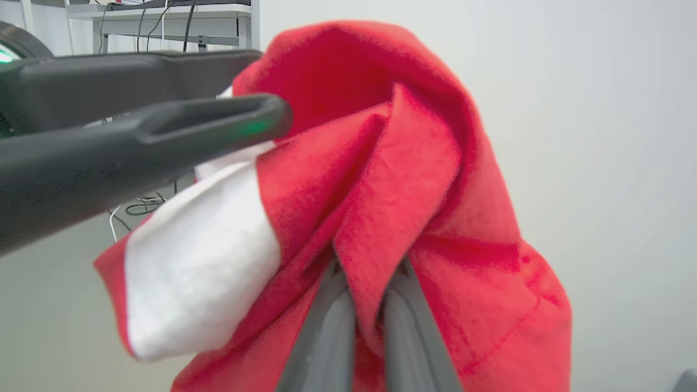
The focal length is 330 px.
> whats closer to the camera the point at 114,130 or the point at 660,132
The point at 114,130
> Could you estimate how far the point at 687,357 is from the camera?
479 mm
> How do the point at 99,17 and the point at 217,113 compare, which is closer to the camera?
The point at 217,113
